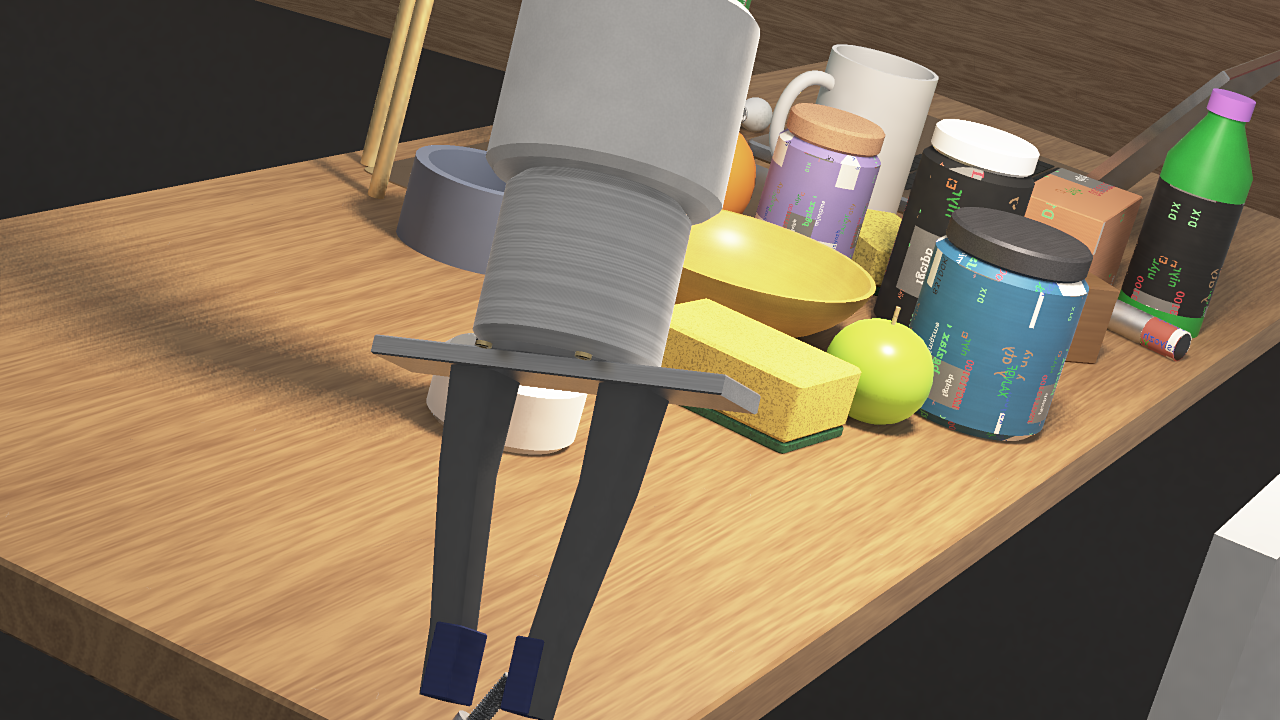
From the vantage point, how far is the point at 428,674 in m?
0.788

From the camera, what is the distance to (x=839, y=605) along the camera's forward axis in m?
1.236

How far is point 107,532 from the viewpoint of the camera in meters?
1.098

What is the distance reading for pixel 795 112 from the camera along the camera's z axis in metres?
1.705

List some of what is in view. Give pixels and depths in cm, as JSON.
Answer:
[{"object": "bottle", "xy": [1193, 216], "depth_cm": 183.3}, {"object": "battery", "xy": [1149, 331], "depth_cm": 179.9}]

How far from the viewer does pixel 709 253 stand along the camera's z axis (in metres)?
1.666

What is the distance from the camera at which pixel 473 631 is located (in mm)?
793

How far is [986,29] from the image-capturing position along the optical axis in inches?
189.56

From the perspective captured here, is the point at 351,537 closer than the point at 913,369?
Yes

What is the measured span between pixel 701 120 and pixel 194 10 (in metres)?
4.017

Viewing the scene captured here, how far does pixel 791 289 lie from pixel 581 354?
0.884 m

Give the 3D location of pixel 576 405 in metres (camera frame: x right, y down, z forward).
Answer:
(-0.030, 0.022, 1.314)

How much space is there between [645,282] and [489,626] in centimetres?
35.6

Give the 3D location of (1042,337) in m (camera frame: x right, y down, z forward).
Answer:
(0.222, -0.012, 1.508)

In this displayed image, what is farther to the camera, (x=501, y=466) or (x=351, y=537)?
(x=501, y=466)

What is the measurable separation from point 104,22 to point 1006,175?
3.047 m

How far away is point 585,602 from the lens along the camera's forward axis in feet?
2.557

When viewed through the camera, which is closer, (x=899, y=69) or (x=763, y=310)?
(x=763, y=310)
